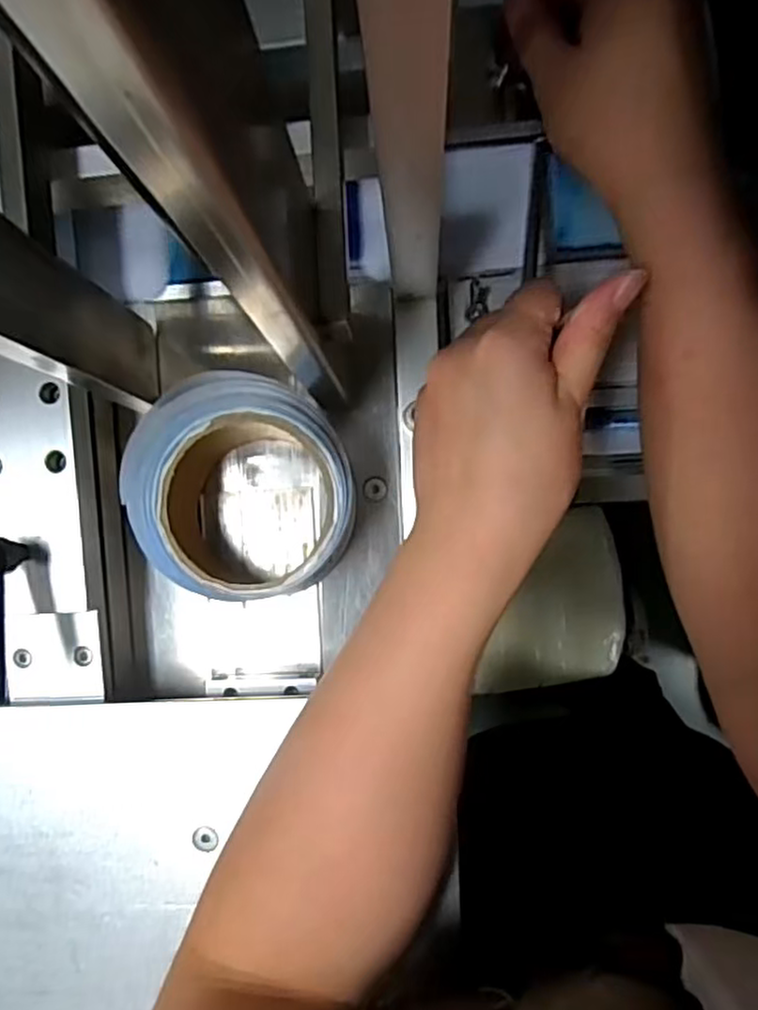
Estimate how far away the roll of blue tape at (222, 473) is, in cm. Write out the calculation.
Edges: (119, 491), (356, 491)
Real size: about 11.7 cm
Size in the image = 356 - 119 = 237 px
Focal length: about 700 px
Distance from the camera = focal length * real size / size in the image = 700 * 11.7 / 237 = 34.6 cm
